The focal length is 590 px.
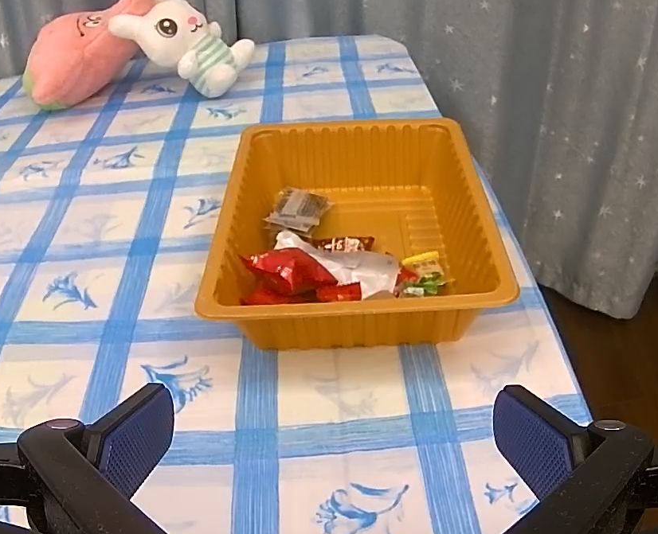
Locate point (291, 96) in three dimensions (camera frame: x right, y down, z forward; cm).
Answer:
(-4.9, -22.5, 76.9)

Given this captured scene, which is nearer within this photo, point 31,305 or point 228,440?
point 228,440

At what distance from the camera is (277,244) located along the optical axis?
0.485 meters

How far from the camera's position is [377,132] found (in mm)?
565

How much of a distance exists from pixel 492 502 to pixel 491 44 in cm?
88.3

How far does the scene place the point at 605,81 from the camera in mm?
1099

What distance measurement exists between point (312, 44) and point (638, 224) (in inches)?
33.22

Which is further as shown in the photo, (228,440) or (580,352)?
(580,352)

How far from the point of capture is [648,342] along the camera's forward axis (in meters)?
1.359

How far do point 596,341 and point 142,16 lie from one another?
48.74 inches

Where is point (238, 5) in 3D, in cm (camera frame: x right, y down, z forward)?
(-15.7, -44.9, 95.4)

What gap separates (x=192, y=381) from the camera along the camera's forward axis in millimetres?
414

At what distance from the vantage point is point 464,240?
1.525 feet

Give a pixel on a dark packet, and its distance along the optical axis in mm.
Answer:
(298, 208), 514 mm

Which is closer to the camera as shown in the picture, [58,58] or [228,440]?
[228,440]

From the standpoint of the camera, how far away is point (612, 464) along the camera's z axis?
77 millimetres

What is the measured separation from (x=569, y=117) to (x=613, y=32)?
0.222m

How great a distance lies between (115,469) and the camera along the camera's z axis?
9.6 cm
